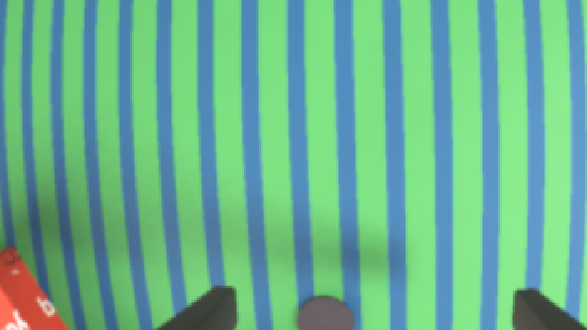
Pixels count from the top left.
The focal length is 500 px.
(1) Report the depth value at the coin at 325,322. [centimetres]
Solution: Close to 19.0 centimetres.
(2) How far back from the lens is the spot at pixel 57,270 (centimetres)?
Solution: It's about 21.2 centimetres away.
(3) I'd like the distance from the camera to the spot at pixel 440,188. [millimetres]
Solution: 179 millimetres, roughly.
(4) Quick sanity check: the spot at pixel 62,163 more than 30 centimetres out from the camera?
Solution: Nope
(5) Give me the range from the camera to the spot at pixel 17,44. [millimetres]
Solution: Maybe 204 millimetres.
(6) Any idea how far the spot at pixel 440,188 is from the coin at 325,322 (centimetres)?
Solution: Somewhere around 6.8 centimetres.
